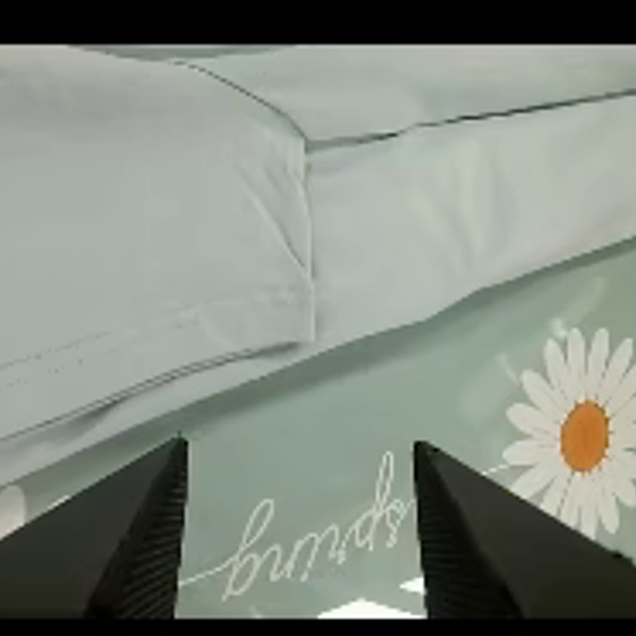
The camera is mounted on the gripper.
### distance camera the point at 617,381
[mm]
456 mm

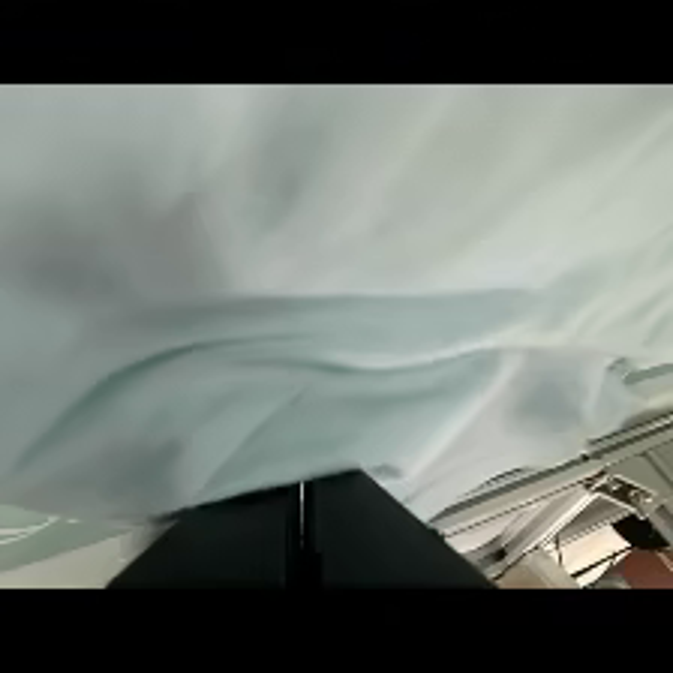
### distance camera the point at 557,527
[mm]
447 mm

